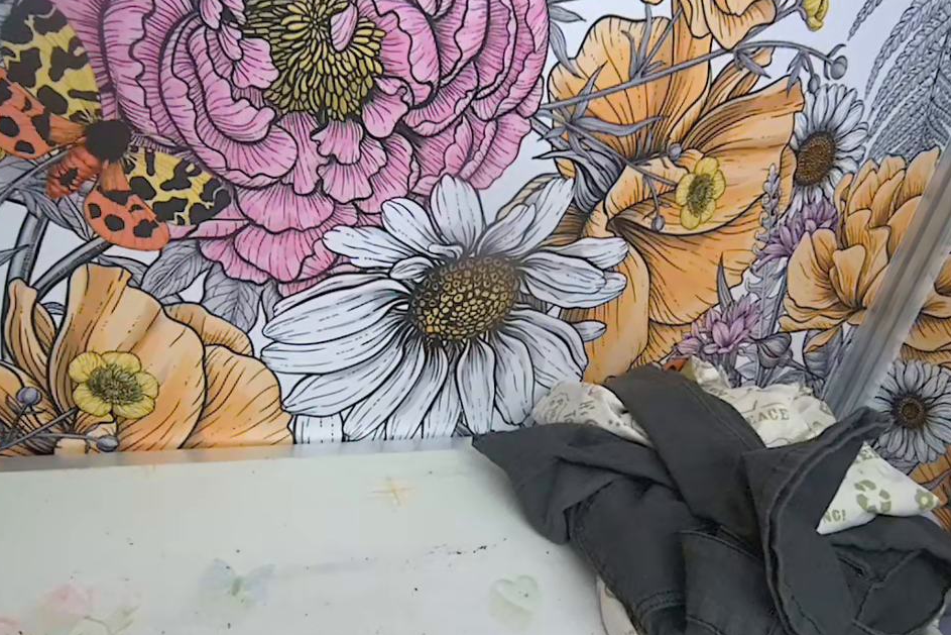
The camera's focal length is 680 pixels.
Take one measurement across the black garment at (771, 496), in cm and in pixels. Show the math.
True size ≈ 20.8 cm
Endpoints: (631, 620), (867, 412)
Size in pixels = √((867 − 631)² + (620 − 412)²) = 315 px
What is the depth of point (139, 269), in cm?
49.6
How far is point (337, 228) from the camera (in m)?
0.540
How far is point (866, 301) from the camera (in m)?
0.862
